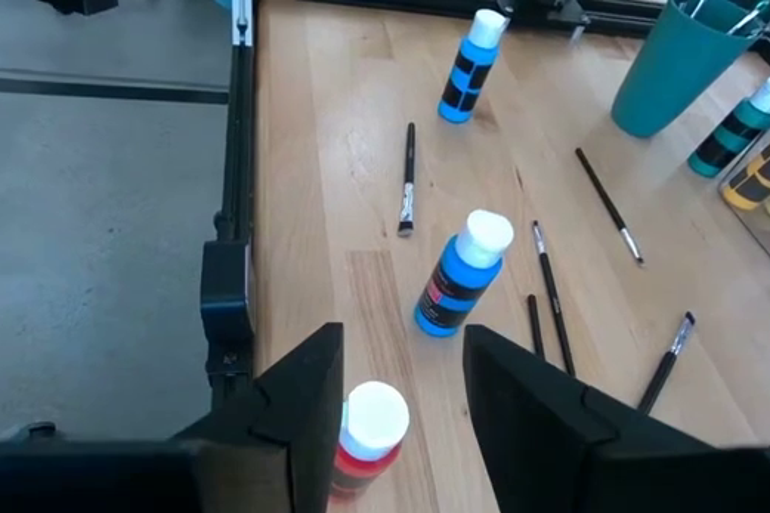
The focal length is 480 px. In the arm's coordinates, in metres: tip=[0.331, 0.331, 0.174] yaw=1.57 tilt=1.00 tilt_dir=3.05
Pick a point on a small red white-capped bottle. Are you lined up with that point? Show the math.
Small red white-capped bottle: at (365, 433)
Where the gripper would land if it went straight down: (358, 459)
Error right in the image ≈ 0.002 m
Error up in the image ≈ 0.006 m
Image right, in the arm's axes = (cos(yaw), sin(yaw)) = (cos(1.57), sin(1.57)) = (0.001, 1.000)
Image up, in the arm's axes = (-sin(yaw), cos(yaw)) = (-1.000, 0.001)
Move = error right · image right + error up · image up = 0.002 · (0.001, 1.000) + 0.006 · (-1.000, 0.001) = (-0.006, 0.002) m
New position = tip + move = (0.331, 0.331) + (-0.006, 0.002) = (0.325, 0.333) m
Length of the move = √((-0.006)² + 0.002²) = 0.006 m
Lined up (within 0.02 m)? 0.006 < 0.02, so yes
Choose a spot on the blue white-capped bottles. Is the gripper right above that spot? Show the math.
Blue white-capped bottles: at (457, 277)
Where the gripper would land if it went straight down: (358, 459)
Error right in the image ≈ 0.060 m
Error up in the image ≈ 0.108 m
Image right, in the arm's axes = (cos(yaw), sin(yaw)) = (cos(1.57), sin(1.57)) = (0.001, 1.000)
Image up, in the arm's axes = (-sin(yaw), cos(yaw)) = (-1.000, 0.001)
Move = error right · image right + error up · image up = 0.060 · (0.001, 1.000) + 0.108 · (-1.000, 0.001) = (-0.108, 0.060) m
New position = tip + move = (0.331, 0.331) + (-0.108, 0.060) = (0.223, 0.391) m
Length of the move = √((-0.108)² + 0.060²) = 0.124 m
Lined up (within 0.02 m)? 0.124 ≥ 0.02, so no
